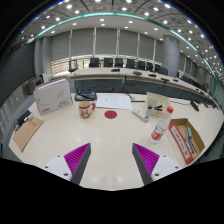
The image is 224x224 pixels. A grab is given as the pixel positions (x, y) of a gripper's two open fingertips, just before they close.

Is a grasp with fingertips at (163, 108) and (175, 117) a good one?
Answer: Yes

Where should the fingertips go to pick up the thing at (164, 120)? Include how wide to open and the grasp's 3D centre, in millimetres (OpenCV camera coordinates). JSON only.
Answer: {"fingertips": [[160, 110], [175, 117]], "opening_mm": 79, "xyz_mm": [246, 10, 331]}

